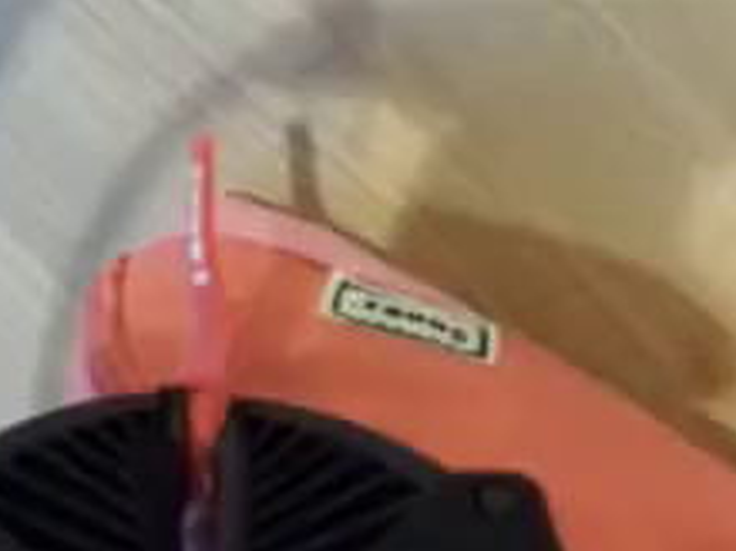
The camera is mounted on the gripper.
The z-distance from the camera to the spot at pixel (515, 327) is 30cm.
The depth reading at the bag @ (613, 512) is 21cm.
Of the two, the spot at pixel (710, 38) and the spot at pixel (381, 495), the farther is the spot at pixel (710, 38).
